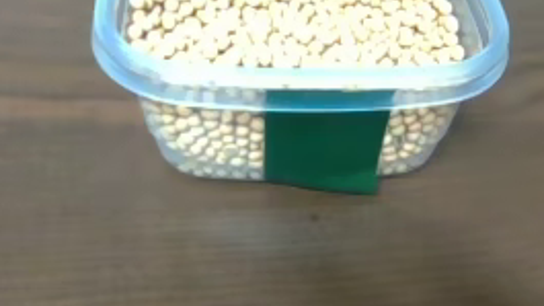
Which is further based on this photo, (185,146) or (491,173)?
(491,173)

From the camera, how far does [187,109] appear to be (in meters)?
0.253

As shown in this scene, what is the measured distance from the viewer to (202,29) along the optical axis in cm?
27.3

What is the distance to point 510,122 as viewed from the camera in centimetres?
32.5

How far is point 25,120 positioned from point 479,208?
20.9 cm

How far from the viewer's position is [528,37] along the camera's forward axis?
0.377 metres

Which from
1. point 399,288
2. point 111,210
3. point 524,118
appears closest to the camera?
point 399,288

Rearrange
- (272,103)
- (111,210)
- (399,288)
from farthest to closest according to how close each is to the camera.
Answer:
(111,210) → (399,288) → (272,103)

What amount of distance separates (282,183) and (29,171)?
0.107 meters

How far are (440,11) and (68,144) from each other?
0.584 ft

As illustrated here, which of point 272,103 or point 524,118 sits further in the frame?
point 524,118

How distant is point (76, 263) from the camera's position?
26.4 cm

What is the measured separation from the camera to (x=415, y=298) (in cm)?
25.4

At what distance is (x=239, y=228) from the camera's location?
0.910ft

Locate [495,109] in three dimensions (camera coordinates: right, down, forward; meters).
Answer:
(0.115, -0.022, 0.332)

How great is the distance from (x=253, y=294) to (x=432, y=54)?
12.6cm

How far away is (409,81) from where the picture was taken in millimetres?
232

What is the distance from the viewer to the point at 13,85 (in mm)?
335

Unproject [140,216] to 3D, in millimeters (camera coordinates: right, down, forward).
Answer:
(-53, 26, 281)

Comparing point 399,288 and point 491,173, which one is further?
point 491,173

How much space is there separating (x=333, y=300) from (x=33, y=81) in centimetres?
18.5

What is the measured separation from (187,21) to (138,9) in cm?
1.9

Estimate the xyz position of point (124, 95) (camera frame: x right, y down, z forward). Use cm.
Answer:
(-7.0, -2.7, 33.2)
